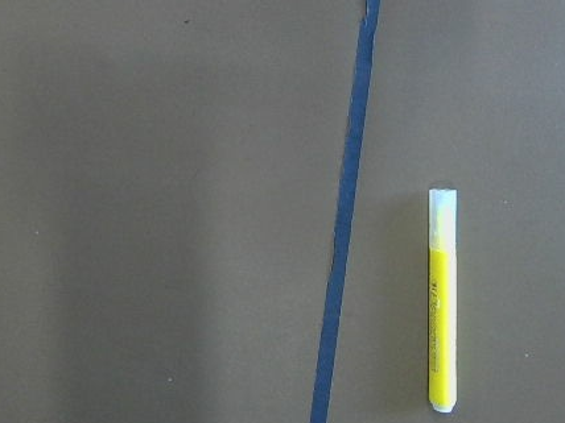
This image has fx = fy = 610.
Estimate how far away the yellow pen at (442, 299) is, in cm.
36.8
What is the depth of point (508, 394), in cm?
37.4
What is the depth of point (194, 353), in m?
0.374
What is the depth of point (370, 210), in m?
0.372
